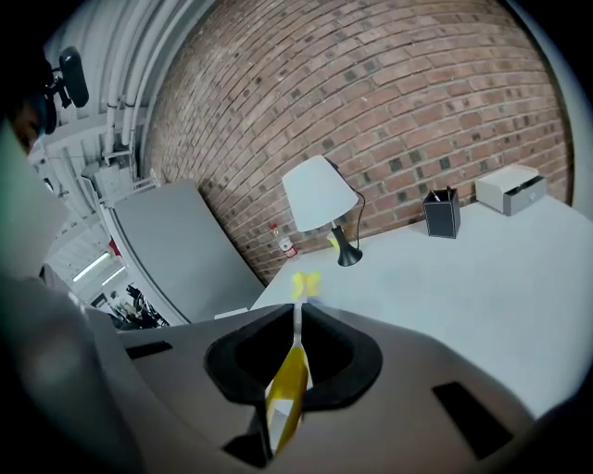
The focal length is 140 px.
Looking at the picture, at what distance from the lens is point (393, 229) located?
50.6 centimetres

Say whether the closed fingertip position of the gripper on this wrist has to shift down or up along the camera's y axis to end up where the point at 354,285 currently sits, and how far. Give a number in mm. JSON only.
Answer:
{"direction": "down", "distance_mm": 93}

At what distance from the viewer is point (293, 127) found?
462 millimetres

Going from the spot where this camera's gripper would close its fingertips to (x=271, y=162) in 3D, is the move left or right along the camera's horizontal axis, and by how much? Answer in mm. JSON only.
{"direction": "left", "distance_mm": 110}

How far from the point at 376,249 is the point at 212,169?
937 millimetres

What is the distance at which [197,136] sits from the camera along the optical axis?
63.2 cm

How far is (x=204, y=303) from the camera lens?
60.5cm

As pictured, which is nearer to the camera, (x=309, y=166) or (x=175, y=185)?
(x=309, y=166)

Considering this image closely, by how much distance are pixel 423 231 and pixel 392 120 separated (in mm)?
385

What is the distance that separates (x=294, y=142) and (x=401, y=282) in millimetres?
590

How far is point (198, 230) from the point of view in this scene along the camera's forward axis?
0.70 metres

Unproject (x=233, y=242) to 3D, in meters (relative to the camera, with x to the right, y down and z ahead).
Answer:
(-0.468, 0.049, 0.957)

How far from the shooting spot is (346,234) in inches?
23.68

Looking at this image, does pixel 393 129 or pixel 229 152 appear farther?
pixel 229 152

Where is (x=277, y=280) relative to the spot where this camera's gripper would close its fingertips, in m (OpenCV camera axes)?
(-0.094, 0.164, 0.536)

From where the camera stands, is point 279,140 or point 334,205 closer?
point 334,205

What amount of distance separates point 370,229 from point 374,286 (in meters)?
0.29

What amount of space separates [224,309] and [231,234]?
49.3cm

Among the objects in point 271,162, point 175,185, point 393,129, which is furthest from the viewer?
point 175,185

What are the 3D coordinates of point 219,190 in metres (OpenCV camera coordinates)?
(-0.487, -0.276, 0.769)

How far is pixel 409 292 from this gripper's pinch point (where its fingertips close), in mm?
307

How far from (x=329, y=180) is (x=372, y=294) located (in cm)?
31.2

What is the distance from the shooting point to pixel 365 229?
557mm

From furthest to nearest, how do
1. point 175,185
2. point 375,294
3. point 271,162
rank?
point 175,185
point 271,162
point 375,294

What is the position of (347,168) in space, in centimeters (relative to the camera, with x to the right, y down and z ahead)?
(18.0, -24.7, 47.0)

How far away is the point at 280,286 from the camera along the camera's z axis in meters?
0.59

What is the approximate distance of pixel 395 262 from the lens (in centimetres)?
35.6
